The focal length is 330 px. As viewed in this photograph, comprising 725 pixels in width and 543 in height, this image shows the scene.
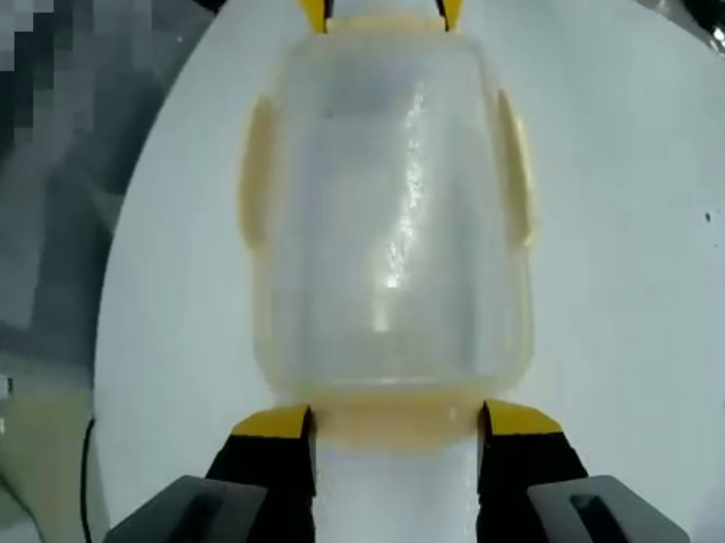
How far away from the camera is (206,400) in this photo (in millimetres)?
202

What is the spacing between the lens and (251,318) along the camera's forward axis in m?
0.214

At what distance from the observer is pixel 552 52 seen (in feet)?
0.861

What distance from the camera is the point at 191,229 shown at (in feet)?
0.754

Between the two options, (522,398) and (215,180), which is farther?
(215,180)

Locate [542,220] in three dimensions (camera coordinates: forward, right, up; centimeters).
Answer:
(22.0, 13.3, 3.7)

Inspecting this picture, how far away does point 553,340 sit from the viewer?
0.201 m

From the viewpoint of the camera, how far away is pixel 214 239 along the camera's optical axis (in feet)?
0.746

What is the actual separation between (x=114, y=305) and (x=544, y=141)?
15.10 inches

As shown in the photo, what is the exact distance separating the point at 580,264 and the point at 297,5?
1.290 ft

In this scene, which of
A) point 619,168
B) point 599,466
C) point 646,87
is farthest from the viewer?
point 646,87

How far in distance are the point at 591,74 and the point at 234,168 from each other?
1.232 ft

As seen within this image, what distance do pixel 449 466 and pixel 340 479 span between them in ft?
0.232

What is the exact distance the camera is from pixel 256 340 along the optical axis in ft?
0.691

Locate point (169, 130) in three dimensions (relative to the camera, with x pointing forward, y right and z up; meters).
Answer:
(0.254, -0.183, 0.126)

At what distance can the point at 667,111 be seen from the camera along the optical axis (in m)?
0.246

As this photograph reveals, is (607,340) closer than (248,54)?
Yes

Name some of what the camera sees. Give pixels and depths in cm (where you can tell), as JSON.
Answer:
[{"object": "desk", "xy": [642, 221], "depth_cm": 21.6}, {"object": "chair", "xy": [26, 221]}]
